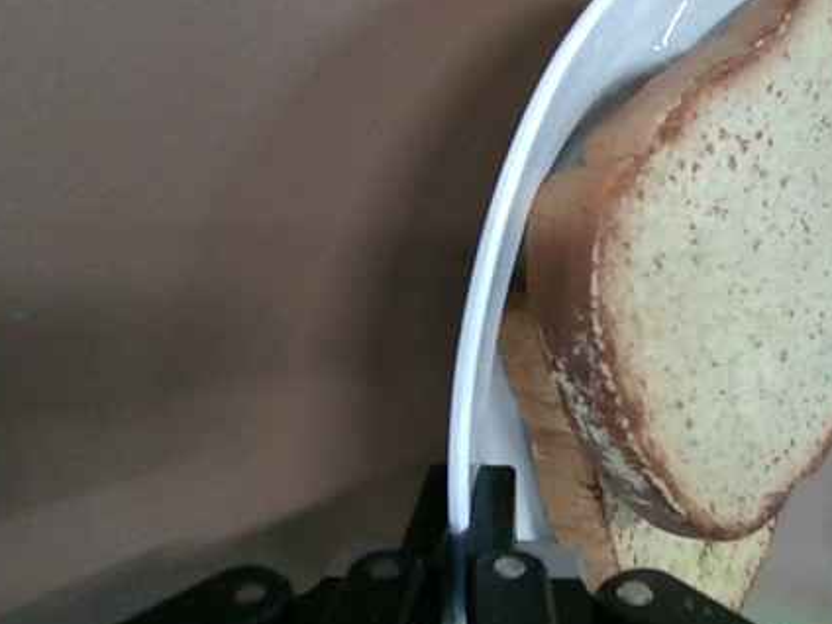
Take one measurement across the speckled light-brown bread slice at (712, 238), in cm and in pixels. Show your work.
Actual size ≈ 10.9 cm
Endpoints: (667, 70), (783, 502)
Size in pixels = √((783 − 667)² + (502 − 70)²) = 447 px
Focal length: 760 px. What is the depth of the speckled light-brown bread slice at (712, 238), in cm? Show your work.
Depth = focal length × actual size ÷ size in pixels = 760 × 10.9 ÷ 447 = 18.5 cm
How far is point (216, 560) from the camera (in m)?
0.136
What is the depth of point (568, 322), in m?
0.151
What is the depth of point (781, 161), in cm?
19.1
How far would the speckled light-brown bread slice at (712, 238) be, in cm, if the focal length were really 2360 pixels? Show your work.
Depth = focal length × actual size ÷ size in pixels = 2360 × 10.9 ÷ 447 = 57.5 cm
